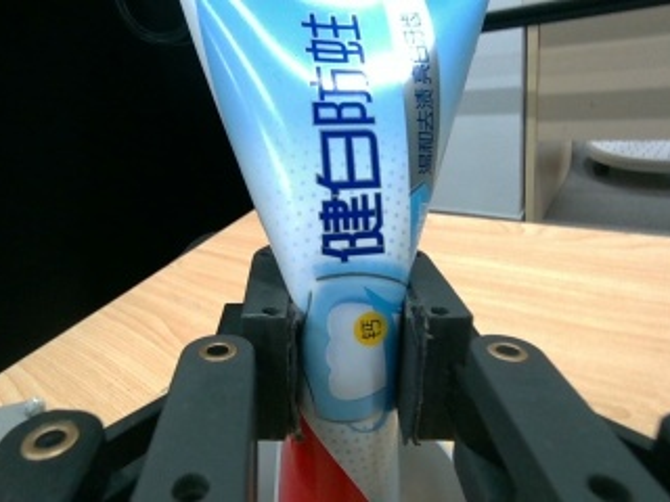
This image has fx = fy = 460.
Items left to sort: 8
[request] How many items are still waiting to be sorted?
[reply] 8 items
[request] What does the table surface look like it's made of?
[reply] Wood or wood-look laminate
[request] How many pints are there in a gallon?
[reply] Eight pints
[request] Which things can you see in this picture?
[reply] A toothpaste tube, black gripper fingers, a light wood-look tabletop and some pale furniture behind it.
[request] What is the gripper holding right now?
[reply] A toothpaste tube
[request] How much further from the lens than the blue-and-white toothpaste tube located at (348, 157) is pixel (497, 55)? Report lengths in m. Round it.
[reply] 1.17
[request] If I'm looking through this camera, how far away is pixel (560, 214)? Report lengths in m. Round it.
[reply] 1.52
